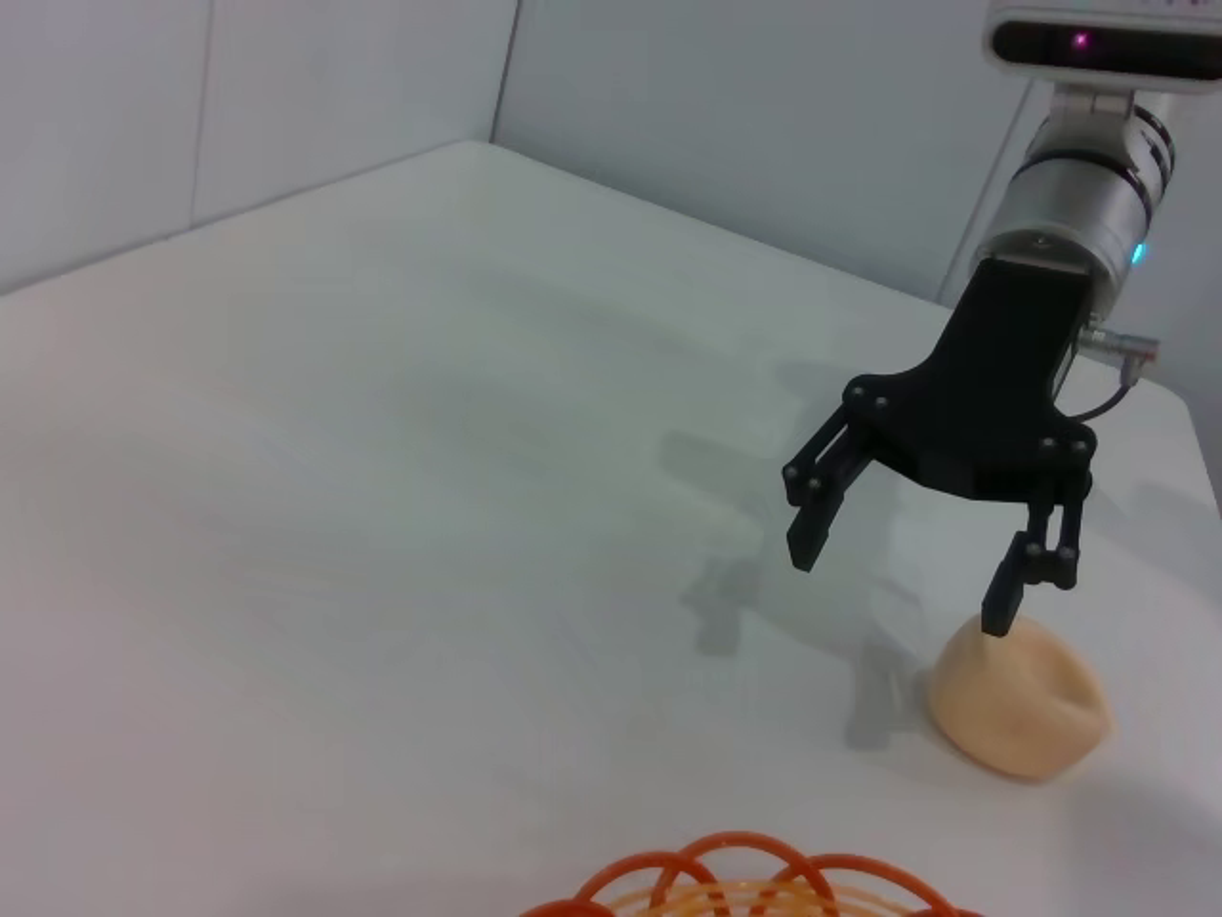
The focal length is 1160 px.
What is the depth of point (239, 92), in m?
0.632
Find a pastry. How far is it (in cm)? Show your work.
Location: (1022, 702)
Edges: (963, 752), (1068, 647)
Apparent size = √((1068 - 963)² + (752 - 647)²) = 148 px
Physical size ≈ 5.7 cm
Distance = focal length · physical size / apparent size = 1160 · 5.7 / 148 = 44.7 cm
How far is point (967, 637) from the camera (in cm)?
43.8
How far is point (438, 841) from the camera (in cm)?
33.7
